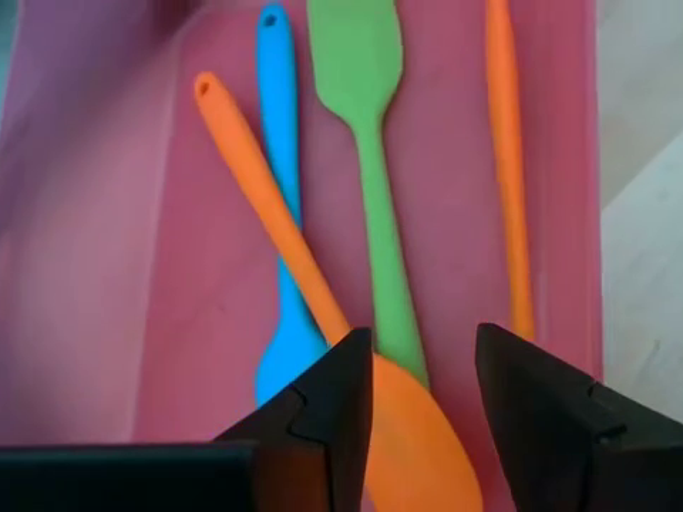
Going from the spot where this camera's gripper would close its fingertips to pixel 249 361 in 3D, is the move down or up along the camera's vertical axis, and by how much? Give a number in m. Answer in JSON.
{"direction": "down", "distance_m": 0.022}

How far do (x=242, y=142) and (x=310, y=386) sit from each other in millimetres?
134

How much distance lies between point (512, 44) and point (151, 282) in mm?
180

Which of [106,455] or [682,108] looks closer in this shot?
[106,455]

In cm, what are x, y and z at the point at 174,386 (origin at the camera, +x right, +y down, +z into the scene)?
(-7.0, 5.5, 19.9)

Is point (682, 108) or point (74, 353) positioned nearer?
point (682, 108)

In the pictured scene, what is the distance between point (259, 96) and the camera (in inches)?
7.88

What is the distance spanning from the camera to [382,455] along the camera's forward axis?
144 mm

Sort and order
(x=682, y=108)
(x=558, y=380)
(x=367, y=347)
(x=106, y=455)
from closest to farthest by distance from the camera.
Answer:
(x=106, y=455) → (x=558, y=380) → (x=367, y=347) → (x=682, y=108)

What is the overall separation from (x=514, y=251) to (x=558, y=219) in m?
0.020

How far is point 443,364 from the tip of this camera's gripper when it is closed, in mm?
58

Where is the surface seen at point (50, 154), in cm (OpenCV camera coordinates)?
(-12.0, -4.2, 19.9)

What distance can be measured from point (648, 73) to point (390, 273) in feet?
0.381

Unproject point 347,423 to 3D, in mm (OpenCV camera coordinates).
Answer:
(1, 26, 70)

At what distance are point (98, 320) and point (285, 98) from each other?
128mm

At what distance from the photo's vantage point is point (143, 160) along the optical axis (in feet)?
0.732

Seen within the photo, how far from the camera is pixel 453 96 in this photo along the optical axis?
177 mm

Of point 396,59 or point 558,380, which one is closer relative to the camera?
point 558,380

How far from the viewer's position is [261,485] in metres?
0.037

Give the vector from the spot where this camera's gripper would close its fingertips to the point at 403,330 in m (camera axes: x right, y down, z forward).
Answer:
(0.003, 0.006, 0.053)

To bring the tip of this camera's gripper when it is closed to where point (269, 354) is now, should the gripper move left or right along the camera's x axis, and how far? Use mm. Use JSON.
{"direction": "left", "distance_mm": 46}

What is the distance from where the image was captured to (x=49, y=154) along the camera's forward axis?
0.200 meters

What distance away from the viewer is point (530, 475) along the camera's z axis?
2.95 inches

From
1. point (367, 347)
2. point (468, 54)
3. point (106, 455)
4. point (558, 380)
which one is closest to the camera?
point (106, 455)

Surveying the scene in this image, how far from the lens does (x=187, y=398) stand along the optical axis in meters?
0.196

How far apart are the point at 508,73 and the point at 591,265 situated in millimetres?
75

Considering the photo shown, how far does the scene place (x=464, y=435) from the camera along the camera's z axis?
6.00 inches
